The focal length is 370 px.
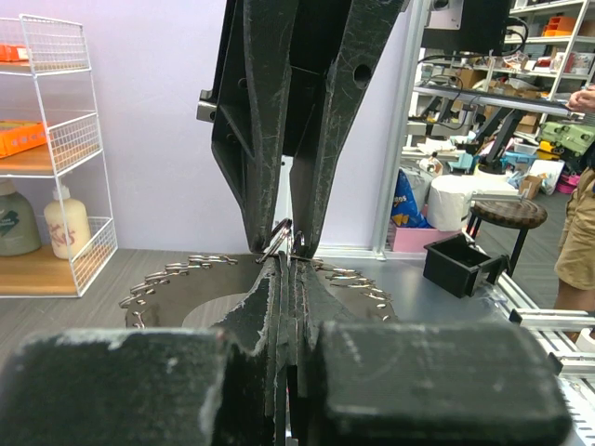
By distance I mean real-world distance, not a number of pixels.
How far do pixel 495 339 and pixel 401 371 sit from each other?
0.01m

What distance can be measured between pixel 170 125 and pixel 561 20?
16.325 feet

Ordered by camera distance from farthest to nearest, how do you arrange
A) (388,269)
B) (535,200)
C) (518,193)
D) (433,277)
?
(535,200) > (518,193) > (388,269) > (433,277)

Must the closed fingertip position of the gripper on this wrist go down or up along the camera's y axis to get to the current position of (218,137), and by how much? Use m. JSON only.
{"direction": "up", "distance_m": 0.064}

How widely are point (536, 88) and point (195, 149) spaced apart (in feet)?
15.85

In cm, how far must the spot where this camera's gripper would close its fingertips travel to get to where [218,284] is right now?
3.5

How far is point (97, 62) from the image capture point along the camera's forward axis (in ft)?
2.35

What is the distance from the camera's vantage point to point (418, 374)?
0.03 metres

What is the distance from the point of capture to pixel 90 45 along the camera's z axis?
70.2 cm

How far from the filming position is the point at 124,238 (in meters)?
0.88

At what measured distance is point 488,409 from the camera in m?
0.03

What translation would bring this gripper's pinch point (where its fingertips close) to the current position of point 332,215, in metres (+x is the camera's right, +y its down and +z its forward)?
(0.087, -0.042, 0.751)

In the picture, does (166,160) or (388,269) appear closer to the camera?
(166,160)

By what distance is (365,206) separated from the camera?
2.945 feet

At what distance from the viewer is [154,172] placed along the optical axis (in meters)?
0.82

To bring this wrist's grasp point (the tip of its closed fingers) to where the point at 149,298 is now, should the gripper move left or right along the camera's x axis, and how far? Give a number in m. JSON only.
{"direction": "left", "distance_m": 0.067}

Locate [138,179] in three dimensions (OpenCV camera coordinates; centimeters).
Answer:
(-36.1, -10.2, 82.4)

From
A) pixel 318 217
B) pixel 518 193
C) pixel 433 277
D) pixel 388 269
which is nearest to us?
pixel 318 217

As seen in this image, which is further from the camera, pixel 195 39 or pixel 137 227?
pixel 137 227

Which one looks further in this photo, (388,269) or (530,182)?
(530,182)

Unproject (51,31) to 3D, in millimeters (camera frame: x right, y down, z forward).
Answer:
(-463, -364, 678)

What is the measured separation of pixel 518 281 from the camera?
2.29 metres

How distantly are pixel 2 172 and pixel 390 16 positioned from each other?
694 mm

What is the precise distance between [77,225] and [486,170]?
1.30m

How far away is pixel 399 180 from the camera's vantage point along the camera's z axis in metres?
0.88

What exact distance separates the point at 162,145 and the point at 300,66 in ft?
2.33

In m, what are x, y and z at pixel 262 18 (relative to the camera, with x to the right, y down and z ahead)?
(-0.013, -0.078, 0.137)
